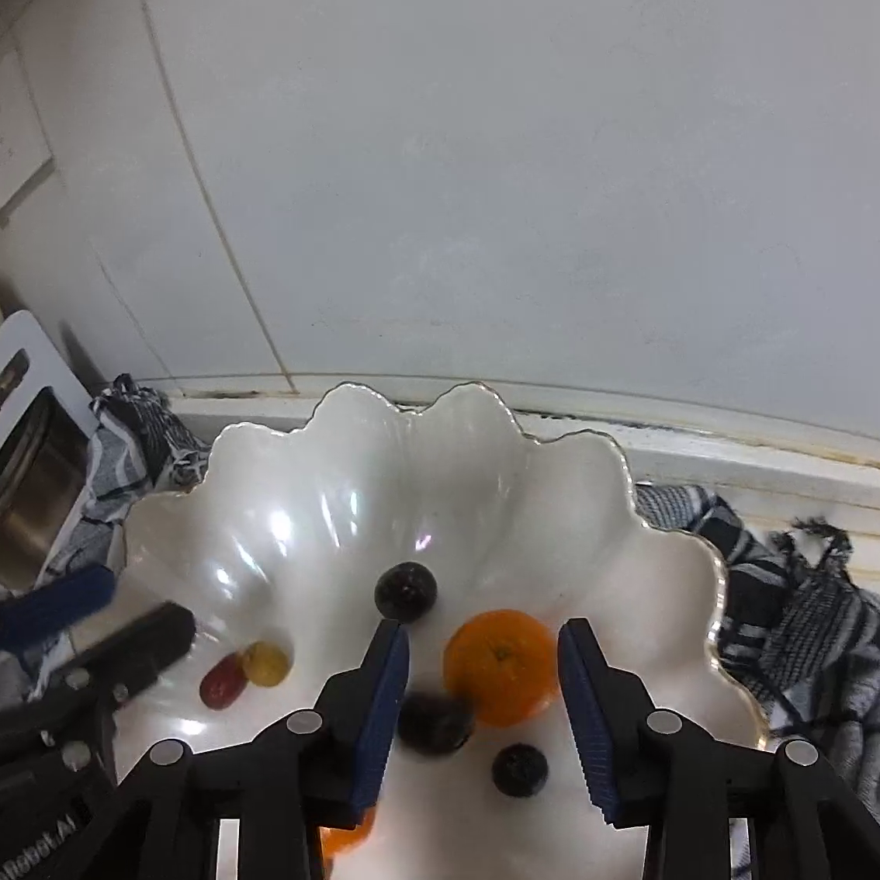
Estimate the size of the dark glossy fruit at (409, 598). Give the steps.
Real size ≈ 2.5 cm
Edge pixels: (389, 569), (421, 616)
Size in pixels = √((421 − 389)² + (616 − 569)²) = 57 px
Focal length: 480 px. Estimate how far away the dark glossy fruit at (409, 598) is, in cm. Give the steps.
Distance from the camera = focal length × real size ÷ size in pixels = 480 × 2.5 ÷ 57 = 21.1 cm
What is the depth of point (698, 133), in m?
0.107
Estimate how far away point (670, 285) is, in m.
0.160
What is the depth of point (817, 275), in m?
0.132
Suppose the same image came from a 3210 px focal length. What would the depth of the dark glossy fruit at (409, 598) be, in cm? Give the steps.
Distance from the camera = focal length × real size ÷ size in pixels = 3210 × 2.5 ÷ 57 = 140.8 cm
